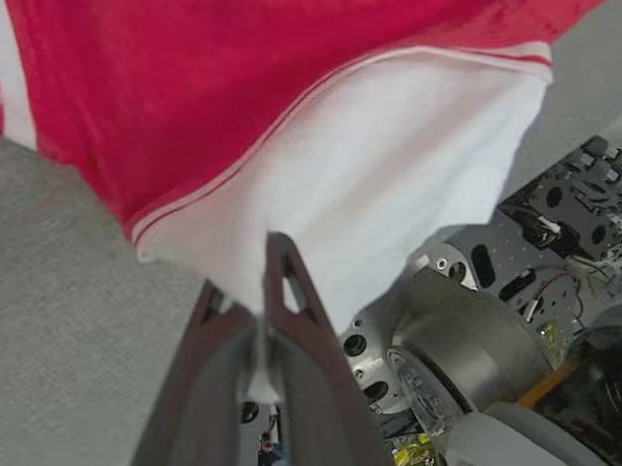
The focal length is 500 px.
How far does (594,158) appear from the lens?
585 millimetres

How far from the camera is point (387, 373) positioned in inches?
19.32

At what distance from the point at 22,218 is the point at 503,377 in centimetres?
39.7

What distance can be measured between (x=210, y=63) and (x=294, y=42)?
32 millimetres

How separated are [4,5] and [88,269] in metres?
0.10

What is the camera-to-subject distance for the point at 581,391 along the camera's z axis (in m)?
0.35

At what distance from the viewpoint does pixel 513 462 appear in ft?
0.96

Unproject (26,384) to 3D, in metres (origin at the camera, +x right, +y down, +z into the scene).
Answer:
(-0.119, 0.064, 0.201)

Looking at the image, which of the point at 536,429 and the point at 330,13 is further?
the point at 536,429

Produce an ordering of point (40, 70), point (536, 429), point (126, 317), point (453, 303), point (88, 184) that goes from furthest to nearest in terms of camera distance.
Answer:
point (453, 303) > point (536, 429) > point (126, 317) > point (88, 184) > point (40, 70)

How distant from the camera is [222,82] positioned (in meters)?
0.17

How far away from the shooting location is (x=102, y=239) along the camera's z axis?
19.3 cm

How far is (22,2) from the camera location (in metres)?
0.15

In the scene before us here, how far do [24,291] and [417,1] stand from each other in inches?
7.50

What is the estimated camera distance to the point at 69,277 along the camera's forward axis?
7.59 inches

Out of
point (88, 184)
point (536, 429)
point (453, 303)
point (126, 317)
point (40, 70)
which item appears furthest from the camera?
point (453, 303)

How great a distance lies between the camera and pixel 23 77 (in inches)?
6.11

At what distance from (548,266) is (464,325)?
0.814 ft

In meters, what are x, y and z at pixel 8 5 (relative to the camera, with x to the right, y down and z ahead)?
(-0.095, -0.072, 0.145)

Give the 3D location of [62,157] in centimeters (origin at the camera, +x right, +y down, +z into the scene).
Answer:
(-8.9, -2.7, 17.1)

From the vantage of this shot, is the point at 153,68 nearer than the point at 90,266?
Yes

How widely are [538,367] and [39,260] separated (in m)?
0.42

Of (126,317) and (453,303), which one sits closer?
(126,317)
